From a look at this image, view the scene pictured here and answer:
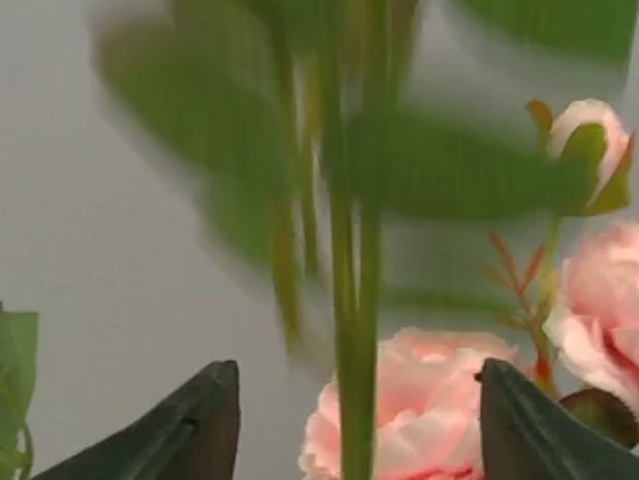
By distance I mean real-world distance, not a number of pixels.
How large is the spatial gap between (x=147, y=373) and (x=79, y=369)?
4.4cm

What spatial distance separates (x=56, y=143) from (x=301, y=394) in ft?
0.74

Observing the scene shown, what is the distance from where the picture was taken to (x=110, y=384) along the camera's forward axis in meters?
0.54

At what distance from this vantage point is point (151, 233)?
1.671 feet

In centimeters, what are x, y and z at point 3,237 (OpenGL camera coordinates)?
(-19.3, 0.1, -50.5)

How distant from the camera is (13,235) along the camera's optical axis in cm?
50.5

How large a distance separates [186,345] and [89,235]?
94 millimetres

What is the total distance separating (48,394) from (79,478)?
0.48 m

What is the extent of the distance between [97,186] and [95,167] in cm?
1.2

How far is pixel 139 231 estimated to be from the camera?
1.668 feet

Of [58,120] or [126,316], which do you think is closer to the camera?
[58,120]

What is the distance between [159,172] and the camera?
0.50 metres

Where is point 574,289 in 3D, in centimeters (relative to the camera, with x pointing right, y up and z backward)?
(6.6, -1.3, -20.7)

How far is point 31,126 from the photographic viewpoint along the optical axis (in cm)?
48.3

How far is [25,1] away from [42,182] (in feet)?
0.34

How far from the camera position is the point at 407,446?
0.18 meters

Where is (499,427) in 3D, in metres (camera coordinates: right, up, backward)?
(0.027, -0.029, -0.121)

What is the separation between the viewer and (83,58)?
469 mm

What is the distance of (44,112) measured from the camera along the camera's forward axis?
480 millimetres
